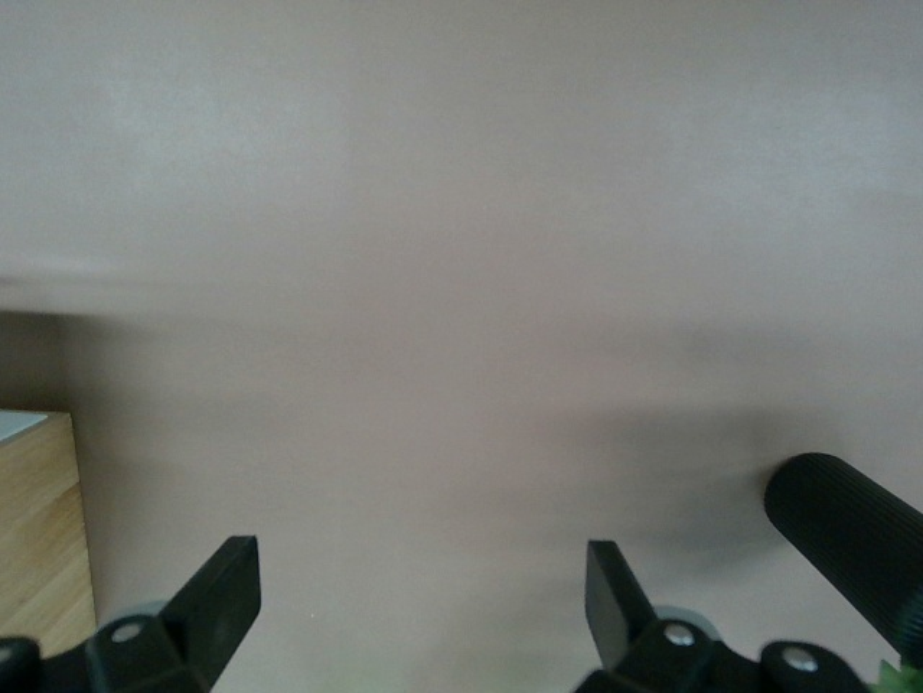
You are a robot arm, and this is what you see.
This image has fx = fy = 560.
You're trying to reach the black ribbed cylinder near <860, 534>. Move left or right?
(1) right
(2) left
1
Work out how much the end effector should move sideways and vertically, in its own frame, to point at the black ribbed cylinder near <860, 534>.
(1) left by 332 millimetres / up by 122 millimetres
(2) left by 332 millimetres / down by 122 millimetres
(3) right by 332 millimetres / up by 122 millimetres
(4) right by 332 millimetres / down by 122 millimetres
4
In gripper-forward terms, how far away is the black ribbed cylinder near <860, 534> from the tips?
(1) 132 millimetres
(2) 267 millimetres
2
